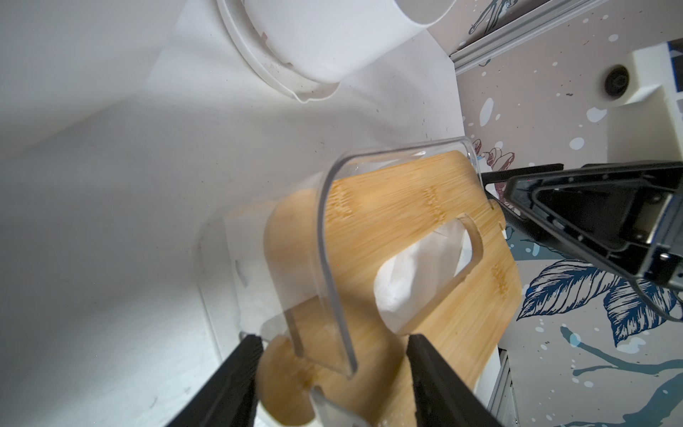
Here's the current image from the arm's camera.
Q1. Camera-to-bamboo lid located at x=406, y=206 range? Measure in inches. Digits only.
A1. 5

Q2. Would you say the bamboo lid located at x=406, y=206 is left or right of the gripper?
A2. right

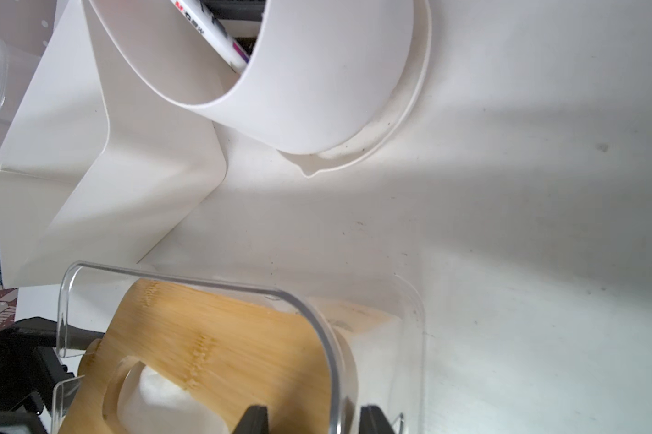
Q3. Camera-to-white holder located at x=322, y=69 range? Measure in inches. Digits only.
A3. 4

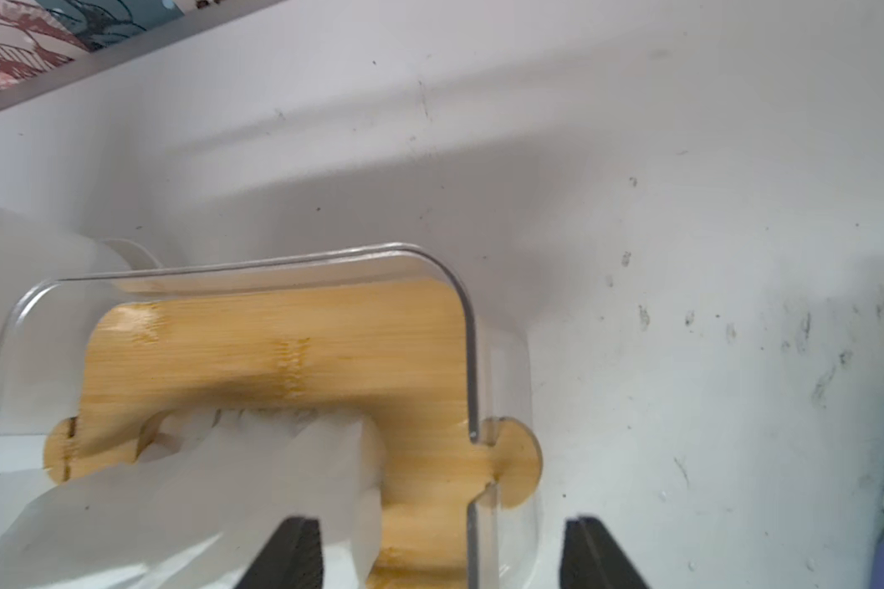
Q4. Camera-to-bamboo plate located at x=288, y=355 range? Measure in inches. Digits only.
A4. 8

